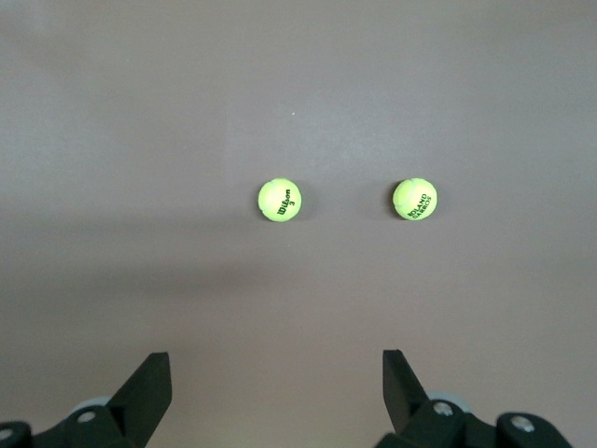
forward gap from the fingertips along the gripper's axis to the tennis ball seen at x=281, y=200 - 0.384 m.
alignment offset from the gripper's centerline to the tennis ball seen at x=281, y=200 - Left: 0.015 m and up: 0.053 m.
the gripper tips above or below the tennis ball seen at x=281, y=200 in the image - Below.
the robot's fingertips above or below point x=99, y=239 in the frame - Below.
